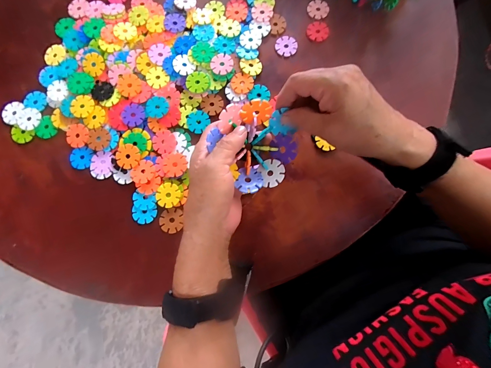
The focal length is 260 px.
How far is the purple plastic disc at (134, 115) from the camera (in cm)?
34.8
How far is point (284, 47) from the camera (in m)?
0.38
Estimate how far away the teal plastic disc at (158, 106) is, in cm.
34.8
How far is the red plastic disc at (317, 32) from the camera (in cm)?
38.1
